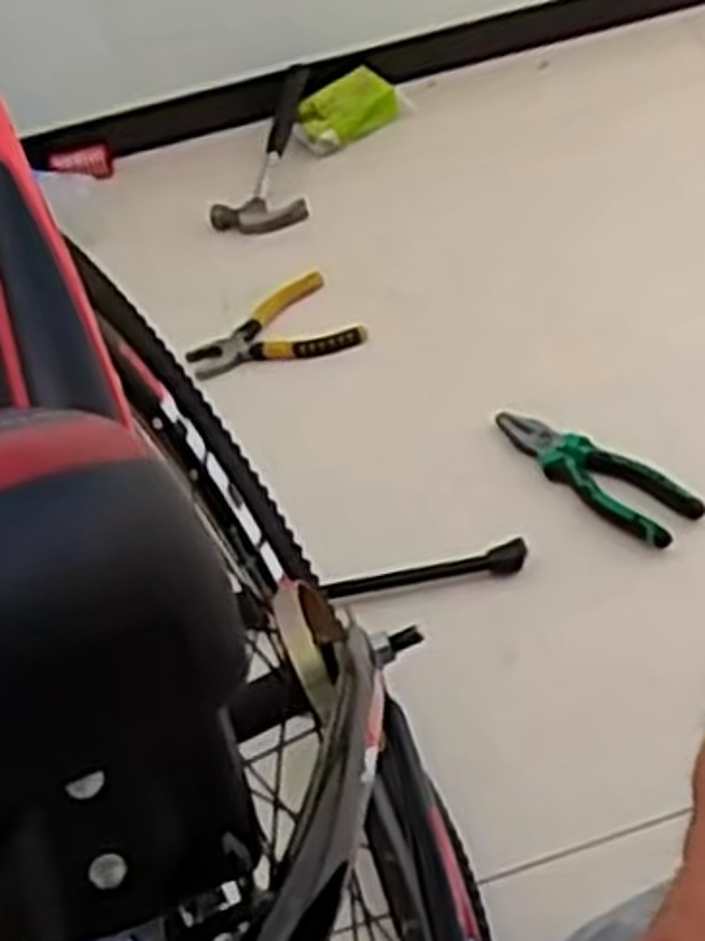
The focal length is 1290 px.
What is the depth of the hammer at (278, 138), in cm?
134.3
